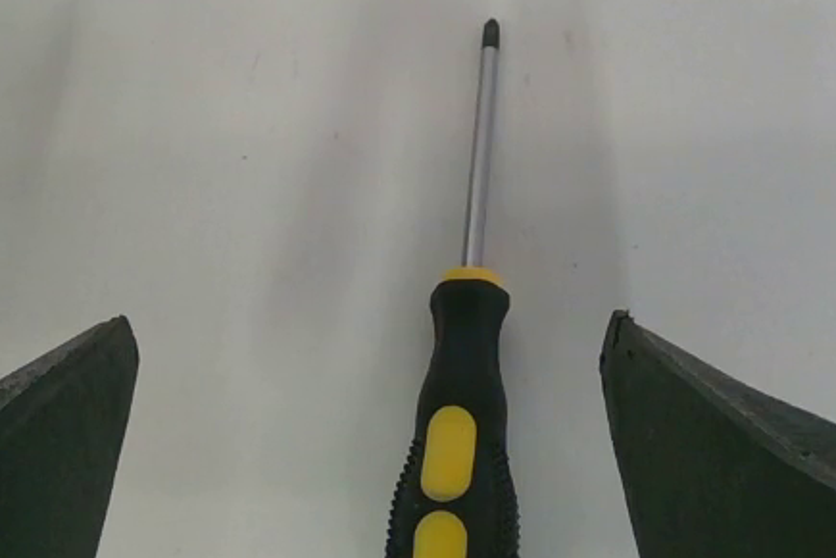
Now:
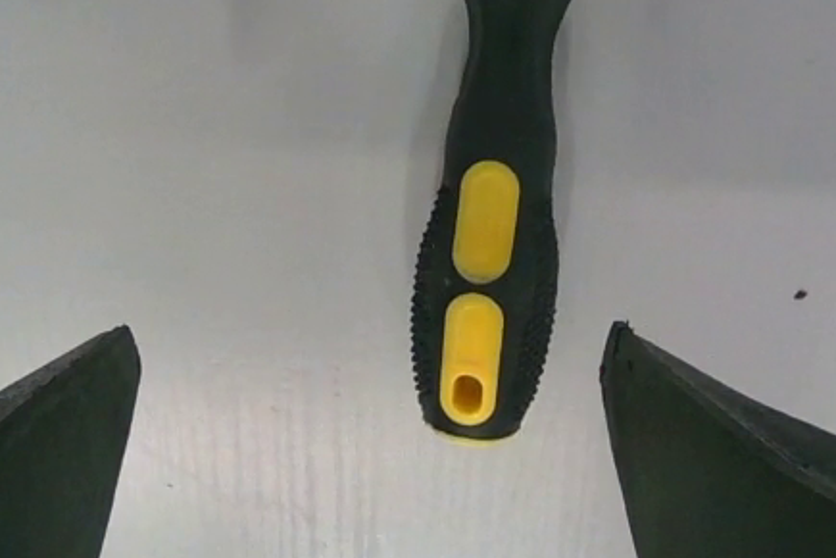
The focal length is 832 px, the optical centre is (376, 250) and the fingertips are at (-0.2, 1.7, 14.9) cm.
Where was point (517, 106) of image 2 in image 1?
[472, 364]
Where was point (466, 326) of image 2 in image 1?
[432, 542]
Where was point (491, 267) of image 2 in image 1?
[453, 487]
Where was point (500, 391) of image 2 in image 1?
out of view
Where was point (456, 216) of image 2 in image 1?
[423, 455]
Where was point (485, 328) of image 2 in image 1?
[450, 541]
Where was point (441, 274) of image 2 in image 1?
[410, 503]
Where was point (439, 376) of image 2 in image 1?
out of view
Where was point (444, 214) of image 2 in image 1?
[415, 461]
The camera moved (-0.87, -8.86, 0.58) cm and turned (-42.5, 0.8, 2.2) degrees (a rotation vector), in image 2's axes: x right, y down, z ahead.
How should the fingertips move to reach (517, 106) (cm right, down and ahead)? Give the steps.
Same point in image 1: (472, 364)
Lens distortion: small
With the camera's turn undone = (472, 364) rotated by (42.5, -0.8, -2.2) degrees = (469, -330)
Parallax in y = -330 − 106 = -436 px
Pixels from centre = -330 − 250 = -580 px
Depth = (focal length × move down − pixels from centre × move ahead) ÷ parallax = (832 × (-8.86) − (-580) × 0.58) ÷ (-436) = (-7371.52 − (-336.4)) ÷ (-436) = -7035.12 ÷ (-436) = 16.1 cm
Right of the camera = (x − centre x) × depth ÷ focal length = (517 − 376) × 16.1 ÷ 832 = 2.7 cm
Down from the camera = (y − centre y) × depth ÷ focal length = (106 − 250) × 16.1 ÷ 832 = -2.8 cm
Offset = (right, down, depth) − fingertips = (2.7, -2.8, 16.1) − (-0.2, 1.7, 14.9) = (2.9, -4.5, 1.2) cm
Is that point where the fingertips would close? no
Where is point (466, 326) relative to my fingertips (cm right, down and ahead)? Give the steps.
Same point in image 1: (432, 542)
Lens distortion: small
With the camera's turn undone = (432, 542) rotated by (42.5, -0.8, -2.2) degrees = (420, -108)
Parallax in y = -108 − 326 = -434 px
Pixels from centre = -108 − 250 = -358 px
Depth = (focal length × move down − pixels from centre × move ahead) ÷ parallax = (832 × (-8.86) − (-358) × 0.58) ÷ (-434) = (-7371.52 − (-207.64)) ÷ (-434) = -7163.88 ÷ (-434) = 16.5 cm
Right of the camera = (x − centre x) × depth ÷ focal length = (466 − 376) × 16.5 ÷ 832 = 1.8 cm
Down from the camera = (y − centre y) × depth ÷ focal length = (326 − 250) × 16.5 ÷ 832 = 1.5 cm
Offset = (right, down, depth) − fingertips = (1.8, 1.5, 16.5) − (-0.2, 1.7, 14.9) = (2.0, -0.2, 1.6) cm
Is that point where the fingertips would close? maybe
